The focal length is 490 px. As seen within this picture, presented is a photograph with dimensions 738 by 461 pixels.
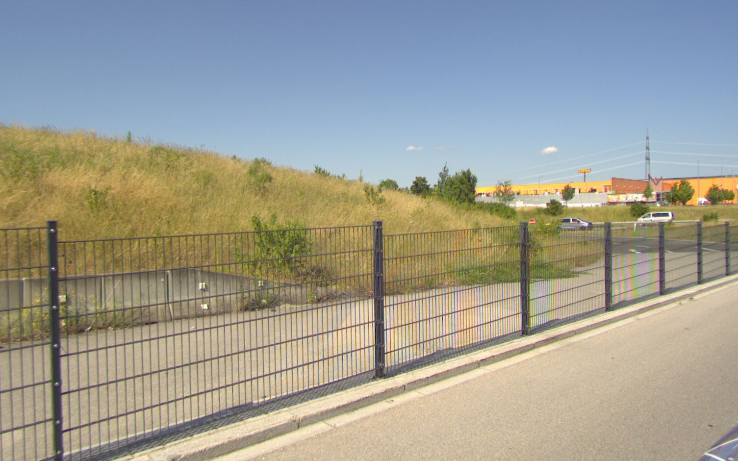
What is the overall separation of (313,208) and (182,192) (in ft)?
16.7

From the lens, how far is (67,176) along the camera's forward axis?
1290cm

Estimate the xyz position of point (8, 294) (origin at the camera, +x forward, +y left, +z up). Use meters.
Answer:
(6.18, 4.83, -0.83)

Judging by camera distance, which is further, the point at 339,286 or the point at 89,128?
the point at 89,128

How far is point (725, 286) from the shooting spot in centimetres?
1135

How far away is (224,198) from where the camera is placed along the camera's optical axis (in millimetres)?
17440

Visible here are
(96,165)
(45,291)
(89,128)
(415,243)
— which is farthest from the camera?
(89,128)

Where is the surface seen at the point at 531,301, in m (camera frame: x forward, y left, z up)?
(9.33, -2.99, -1.25)

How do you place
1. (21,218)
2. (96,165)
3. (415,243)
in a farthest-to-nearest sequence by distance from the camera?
(415,243), (96,165), (21,218)

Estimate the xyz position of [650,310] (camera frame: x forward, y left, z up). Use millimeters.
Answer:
(8288, -4506, -1222)

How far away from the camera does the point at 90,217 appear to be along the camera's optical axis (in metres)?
11.8

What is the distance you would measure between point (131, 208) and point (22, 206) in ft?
8.34

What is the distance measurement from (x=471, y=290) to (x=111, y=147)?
53.6 feet

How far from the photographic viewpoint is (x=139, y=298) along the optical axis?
7.36 m

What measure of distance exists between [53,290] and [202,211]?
752cm

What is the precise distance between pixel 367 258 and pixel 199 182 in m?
7.54

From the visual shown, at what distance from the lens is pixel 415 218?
22.2m

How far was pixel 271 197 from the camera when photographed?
1859 centimetres

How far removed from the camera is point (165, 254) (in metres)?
11.8

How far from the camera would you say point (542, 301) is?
9215mm

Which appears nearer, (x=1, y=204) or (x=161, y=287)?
(x=161, y=287)

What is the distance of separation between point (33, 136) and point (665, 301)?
20.1m
